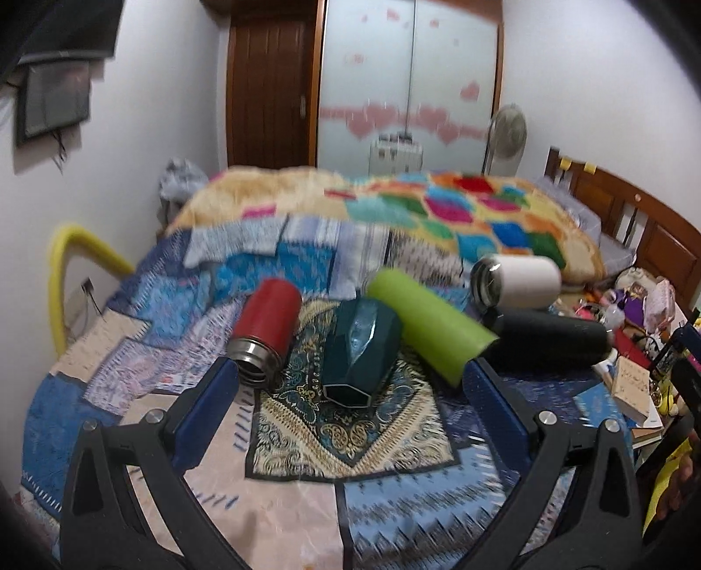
Prompt: distance camera the red flask @ 267,327
Response: about 9.7 inches

Prompt: distance camera the green cup @ 360,351
Response: about 8.6 inches

Prompt: distance camera the surface at 449,62
Response: about 60.0 inches

Prompt: distance camera the surface at 364,223
Response: about 23.5 inches

